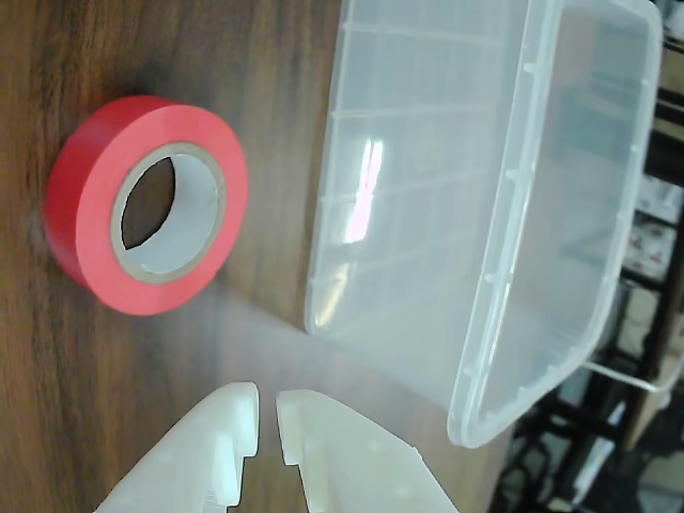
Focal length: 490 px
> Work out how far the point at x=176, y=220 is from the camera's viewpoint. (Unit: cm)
17.6
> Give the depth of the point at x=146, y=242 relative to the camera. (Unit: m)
0.172
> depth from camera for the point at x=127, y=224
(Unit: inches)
6.5
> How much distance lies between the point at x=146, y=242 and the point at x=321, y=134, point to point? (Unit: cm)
9.9
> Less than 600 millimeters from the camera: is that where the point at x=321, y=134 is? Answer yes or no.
yes
